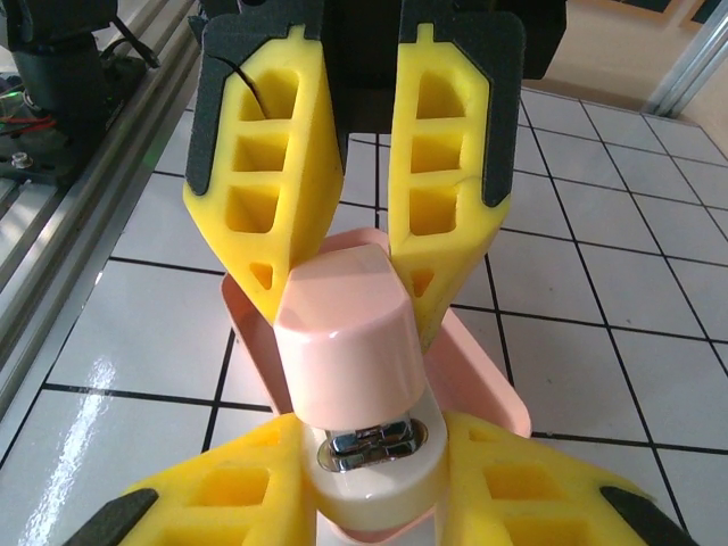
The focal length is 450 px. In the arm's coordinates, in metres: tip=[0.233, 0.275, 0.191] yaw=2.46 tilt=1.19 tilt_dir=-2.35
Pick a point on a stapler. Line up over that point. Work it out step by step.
Stapler: pixel (353, 330)
Going straight down, the gripper lands at: (373, 443)
Error right in the image ≈ -0.012 m
Error up in the image ≈ 0.003 m
Image right, in the arm's axes = (cos(yaw), sin(yaw)) = (cos(2.46), sin(2.46)) = (-0.777, 0.630)
Image up, in the arm's axes = (-sin(yaw), cos(yaw)) = (-0.630, -0.777)
Move = error right · image right + error up · image up = -0.012 · (-0.777, 0.630) + 0.003 · (-0.630, -0.777) = (0.007, -0.010) m
Target = tip + move = (0.233, 0.275) + (0.007, -0.010) = (0.240, 0.265) m
Distance to move = √(0.007² + (-0.010)²) = 0.012 m
Lined up already (within 0.02 m)? 0.012 < 0.02, so yes
